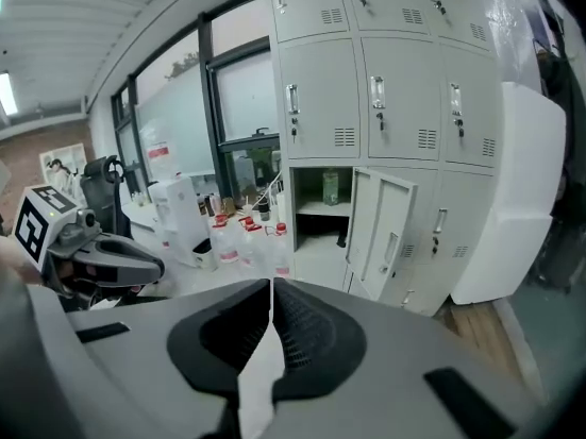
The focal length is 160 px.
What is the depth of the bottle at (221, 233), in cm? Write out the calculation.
Physical span ≈ 41.8 cm
Endpoints: (217, 214), (227, 261)
Apparent span = √((227 − 217)² + (261 − 214)²) = 48 px
Depth = focal length × physical span ÷ apparent span = 160 × 41.8 ÷ 48 = 139.3 cm
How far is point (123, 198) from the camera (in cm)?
281.2
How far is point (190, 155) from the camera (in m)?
1.914
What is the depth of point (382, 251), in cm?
45.0
